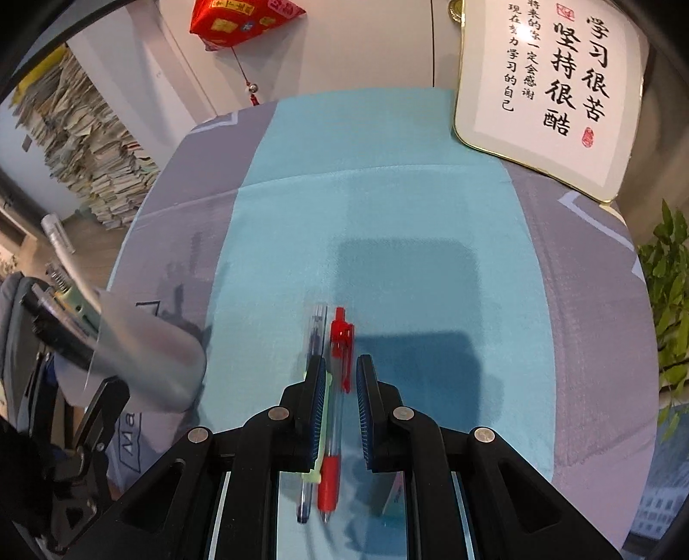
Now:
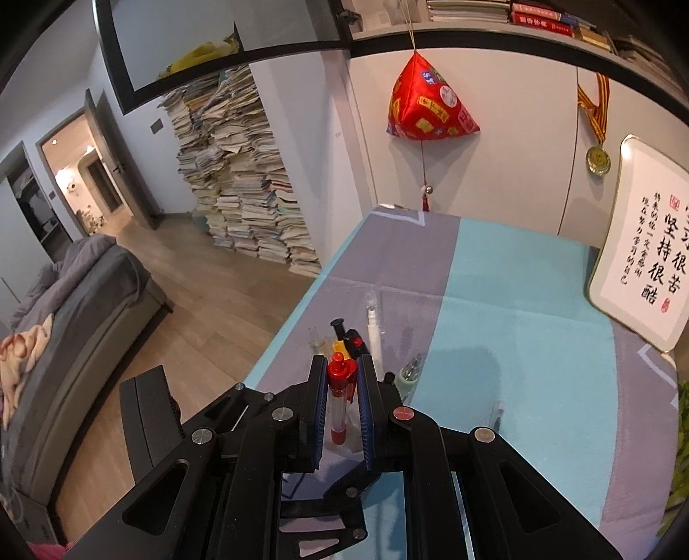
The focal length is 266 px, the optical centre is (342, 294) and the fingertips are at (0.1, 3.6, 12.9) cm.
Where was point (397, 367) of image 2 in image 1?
[186, 283]
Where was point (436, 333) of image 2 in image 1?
[230, 232]
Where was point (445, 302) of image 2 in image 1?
[243, 192]
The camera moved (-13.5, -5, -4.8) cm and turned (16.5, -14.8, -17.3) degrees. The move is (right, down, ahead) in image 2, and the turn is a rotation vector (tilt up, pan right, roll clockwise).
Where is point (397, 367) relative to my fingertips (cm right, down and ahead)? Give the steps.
In image 1: (186, 283)
Lens distortion: too large to triangulate
Estimated depth ≈ 26.8 cm
Right of the camera ≈ 5.8 cm
Down from the camera ≈ 7.7 cm
From the fingertips = (right, down, depth) - fingertips = (5.8, 7.7, 26.8) - (0.1, 3.6, 12.9) = (5.7, 4.1, 13.9) cm
Between the fingers? no
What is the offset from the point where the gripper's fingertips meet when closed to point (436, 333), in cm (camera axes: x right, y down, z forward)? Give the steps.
In image 1: (230, 232)
Lens distortion: too large to triangulate
Estimated depth ≈ 28.4 cm
Right of the camera ≈ 10.6 cm
Down from the camera ≈ 4.4 cm
From the fingertips = (right, down, depth) - fingertips = (10.6, 4.4, 28.4) - (0.1, 3.6, 12.9) = (10.5, 0.8, 15.5) cm
Between the fingers? no
